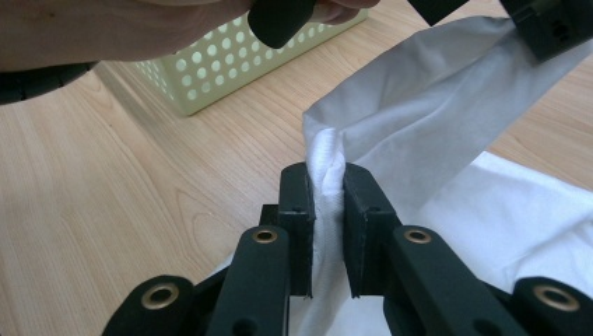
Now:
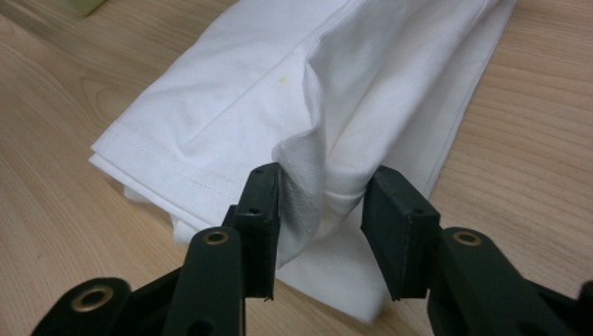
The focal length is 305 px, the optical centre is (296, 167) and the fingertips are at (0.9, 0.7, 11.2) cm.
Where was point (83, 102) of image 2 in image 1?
[177, 221]
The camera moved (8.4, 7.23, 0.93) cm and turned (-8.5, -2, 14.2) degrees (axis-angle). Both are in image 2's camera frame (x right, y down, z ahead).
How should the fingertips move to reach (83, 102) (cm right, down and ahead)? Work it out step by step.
Same point in image 1: (177, 221)
Lens distortion: small
Without the rotation = (177, 221) rotated by (8.5, 2, -14.2) degrees = (202, 200)
Parallax in x = 202 - 83 = 119 px
Pixels from centre = 202 - 296 = -94 px
Depth = (focal length × move right - pixels from centre × move ahead) / parallax = (305 × 8.4 - (-94) × 0.93) / 119 = (2562 - (-87.42)) / 119 = 2649.42 / 119 = 22.3 cm
Right of the camera = (x - centre x) × depth / focal length = (83 - 296) × 22.3 / 305 = -15.6 cm
Down from the camera = (y - centre y) × depth / focal length = (102 - 167) × 22.3 / 305 = -4.8 cm
Offset = (right, down, depth) - fingertips = (-15.6, -4.8, 22.3) - (0.9, 0.7, 11.2) = (-16.5, -5.5, 11.1) cm
Between the fingers? no
